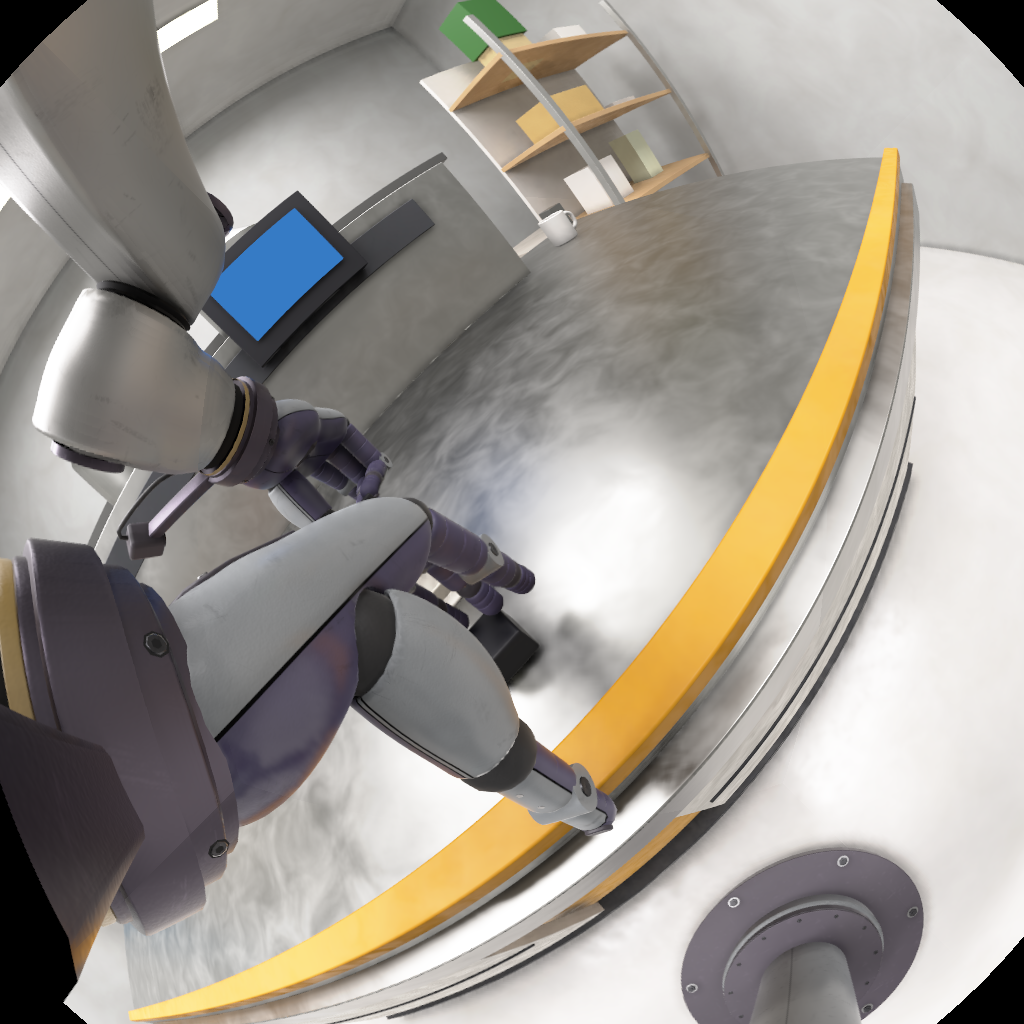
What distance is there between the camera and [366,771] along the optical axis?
0.233 m

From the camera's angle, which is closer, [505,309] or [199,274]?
[199,274]

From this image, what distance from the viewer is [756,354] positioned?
249mm

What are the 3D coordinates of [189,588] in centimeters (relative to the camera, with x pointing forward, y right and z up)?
(6.1, -6.4, -1.5)

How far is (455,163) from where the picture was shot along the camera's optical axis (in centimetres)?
241.3

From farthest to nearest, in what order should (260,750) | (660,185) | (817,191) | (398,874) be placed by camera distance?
(660,185) → (817,191) → (398,874) → (260,750)

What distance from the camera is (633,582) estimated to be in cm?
21.0

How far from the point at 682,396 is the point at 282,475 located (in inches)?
11.30

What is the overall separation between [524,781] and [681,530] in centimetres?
16.2

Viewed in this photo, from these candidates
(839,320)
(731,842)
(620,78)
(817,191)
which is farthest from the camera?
(620,78)

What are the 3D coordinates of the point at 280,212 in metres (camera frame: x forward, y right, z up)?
(0.502, -0.424, 0.549)

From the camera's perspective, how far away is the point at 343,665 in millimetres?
64

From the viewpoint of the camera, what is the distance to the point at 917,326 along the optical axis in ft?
2.992

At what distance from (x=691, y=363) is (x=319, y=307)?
25.86 inches

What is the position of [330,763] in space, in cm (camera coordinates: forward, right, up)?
(25.8, -14.7, -20.4)

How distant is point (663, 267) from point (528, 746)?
1.821 ft

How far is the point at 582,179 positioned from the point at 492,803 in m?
2.078

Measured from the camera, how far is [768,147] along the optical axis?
129.3 cm

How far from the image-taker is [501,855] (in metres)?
0.134

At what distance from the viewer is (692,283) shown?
0.369 meters

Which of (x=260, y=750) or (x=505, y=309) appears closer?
(x=260, y=750)

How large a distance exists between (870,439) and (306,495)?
1.251 ft

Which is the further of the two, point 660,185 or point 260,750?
point 660,185
